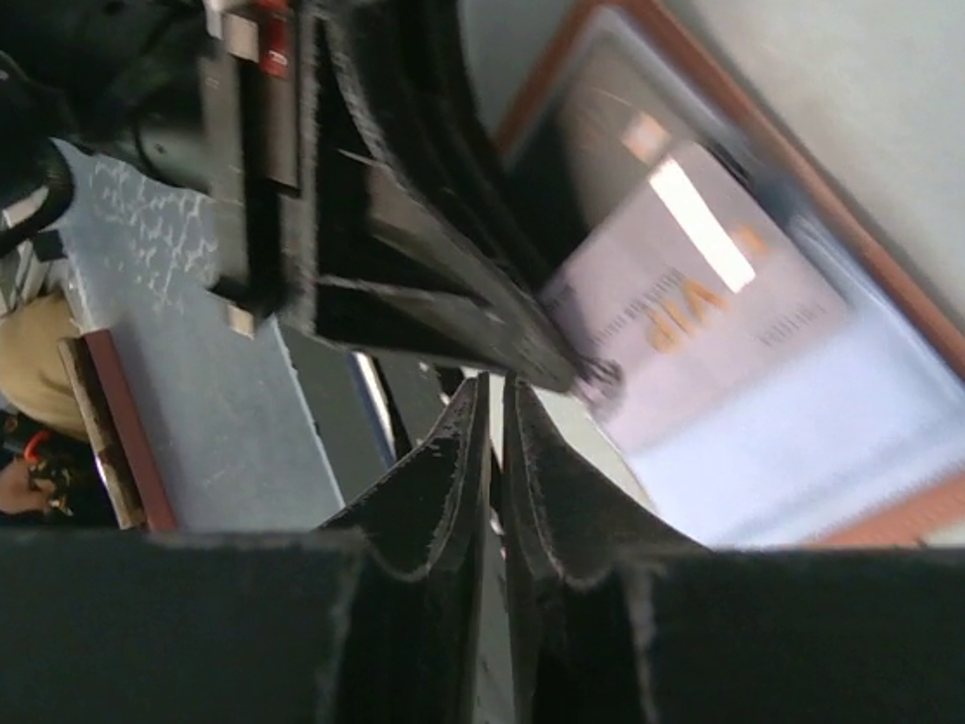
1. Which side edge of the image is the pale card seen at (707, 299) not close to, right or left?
left
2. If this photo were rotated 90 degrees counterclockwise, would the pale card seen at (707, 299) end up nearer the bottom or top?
top
